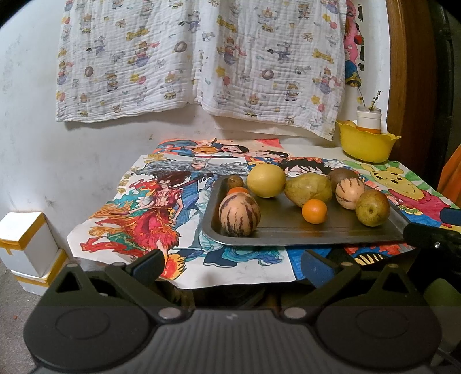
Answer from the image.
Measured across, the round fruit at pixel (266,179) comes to 5.8 centimetres.
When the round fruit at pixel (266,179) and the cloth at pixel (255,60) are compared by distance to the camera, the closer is the round fruit.
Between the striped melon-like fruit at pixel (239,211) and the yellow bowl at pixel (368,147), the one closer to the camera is the striped melon-like fruit.
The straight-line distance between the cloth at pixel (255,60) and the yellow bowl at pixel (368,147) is 40.9 centimetres.
